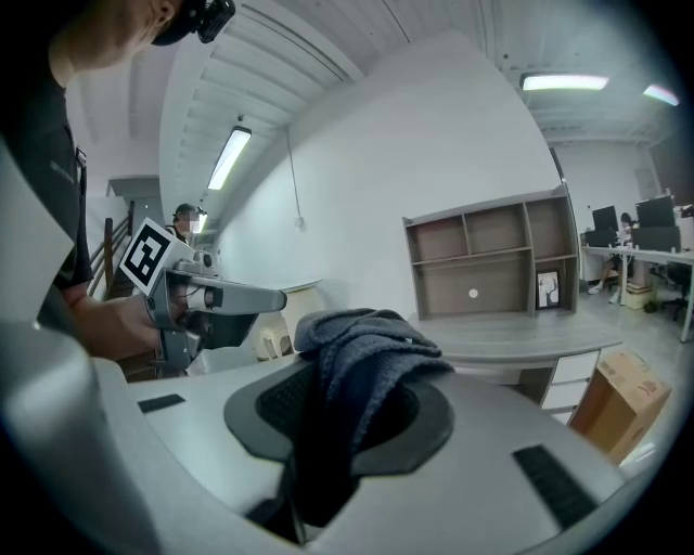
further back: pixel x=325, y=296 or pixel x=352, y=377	pixel x=325, y=296
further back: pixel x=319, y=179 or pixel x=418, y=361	pixel x=319, y=179
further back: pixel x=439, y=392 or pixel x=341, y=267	pixel x=341, y=267
